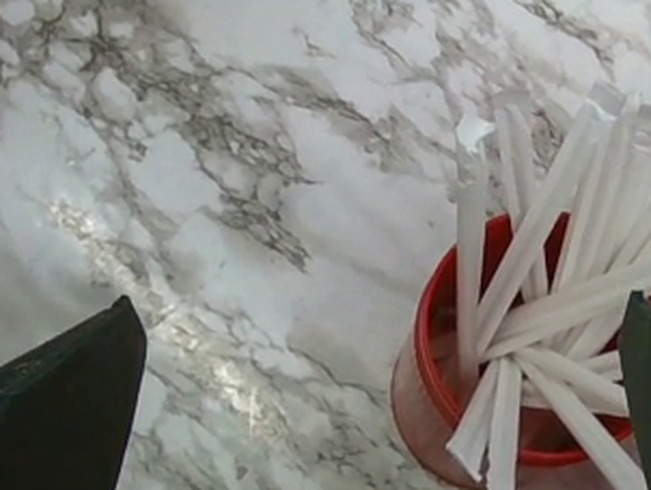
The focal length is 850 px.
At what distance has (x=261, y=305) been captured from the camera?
49.8 centimetres

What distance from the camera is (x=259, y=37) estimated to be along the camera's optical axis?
1.833ft

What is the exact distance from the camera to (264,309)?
497mm

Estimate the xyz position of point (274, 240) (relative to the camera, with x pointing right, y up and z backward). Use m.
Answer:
(-0.029, 0.003, -0.512)

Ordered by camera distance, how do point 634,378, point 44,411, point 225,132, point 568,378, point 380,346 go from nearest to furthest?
point 44,411
point 634,378
point 568,378
point 380,346
point 225,132

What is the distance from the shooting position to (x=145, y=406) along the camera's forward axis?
1.569 feet

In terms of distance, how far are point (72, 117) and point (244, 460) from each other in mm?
236

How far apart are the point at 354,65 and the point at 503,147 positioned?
248 millimetres

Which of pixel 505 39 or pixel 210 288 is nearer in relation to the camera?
pixel 210 288

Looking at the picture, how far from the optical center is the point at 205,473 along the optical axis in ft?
1.53

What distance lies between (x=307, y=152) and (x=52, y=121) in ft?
0.51

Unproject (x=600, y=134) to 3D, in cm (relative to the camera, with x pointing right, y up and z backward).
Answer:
(10.4, 4.2, -31.1)

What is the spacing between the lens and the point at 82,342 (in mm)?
131

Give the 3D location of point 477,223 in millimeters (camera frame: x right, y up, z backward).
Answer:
(60, 9, -329)

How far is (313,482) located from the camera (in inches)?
18.31

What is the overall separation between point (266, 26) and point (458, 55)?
5.06 inches

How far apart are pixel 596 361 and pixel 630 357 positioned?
229mm

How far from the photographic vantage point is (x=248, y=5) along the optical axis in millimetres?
567

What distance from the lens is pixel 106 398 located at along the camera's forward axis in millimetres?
137

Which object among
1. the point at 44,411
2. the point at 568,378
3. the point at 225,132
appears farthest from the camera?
the point at 225,132

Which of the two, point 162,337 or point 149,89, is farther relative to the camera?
point 149,89

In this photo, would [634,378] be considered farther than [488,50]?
No

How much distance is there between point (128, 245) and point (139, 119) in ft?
0.27
